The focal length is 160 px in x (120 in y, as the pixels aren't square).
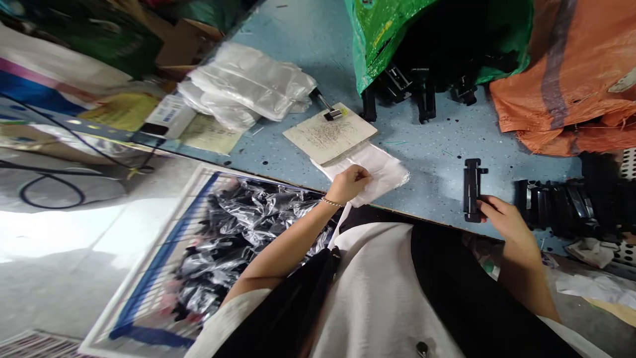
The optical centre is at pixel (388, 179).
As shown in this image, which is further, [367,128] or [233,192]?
[233,192]

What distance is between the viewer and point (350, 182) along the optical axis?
1.093 feet

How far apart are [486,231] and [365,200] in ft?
1.083

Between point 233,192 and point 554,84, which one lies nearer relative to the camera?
point 554,84

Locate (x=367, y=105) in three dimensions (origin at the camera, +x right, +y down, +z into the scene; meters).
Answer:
(-0.055, -0.254, 0.407)

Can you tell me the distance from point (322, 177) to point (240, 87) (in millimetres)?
311

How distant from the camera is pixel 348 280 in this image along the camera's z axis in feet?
0.756

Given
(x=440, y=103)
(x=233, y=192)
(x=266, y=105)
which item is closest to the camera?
(x=266, y=105)

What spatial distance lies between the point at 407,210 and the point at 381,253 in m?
0.141

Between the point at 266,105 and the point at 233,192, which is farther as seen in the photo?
the point at 233,192

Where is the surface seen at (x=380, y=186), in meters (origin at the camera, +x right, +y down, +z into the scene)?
(-0.021, 0.022, 0.406)

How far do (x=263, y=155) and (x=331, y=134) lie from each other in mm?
195

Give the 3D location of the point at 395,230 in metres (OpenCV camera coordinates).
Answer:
(0.018, 0.191, 0.444)

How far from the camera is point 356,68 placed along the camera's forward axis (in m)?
0.421

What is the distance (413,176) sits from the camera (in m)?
0.421

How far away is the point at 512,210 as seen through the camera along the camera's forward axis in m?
0.305

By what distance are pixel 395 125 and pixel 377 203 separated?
11.63 inches

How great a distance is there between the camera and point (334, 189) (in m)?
0.325

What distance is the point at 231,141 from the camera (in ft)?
1.360

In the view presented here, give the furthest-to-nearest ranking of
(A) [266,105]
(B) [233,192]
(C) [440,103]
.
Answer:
(B) [233,192] > (C) [440,103] > (A) [266,105]

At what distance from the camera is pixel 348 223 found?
0.517 metres

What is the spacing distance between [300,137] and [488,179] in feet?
1.726

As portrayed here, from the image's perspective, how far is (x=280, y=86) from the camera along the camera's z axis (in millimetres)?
377
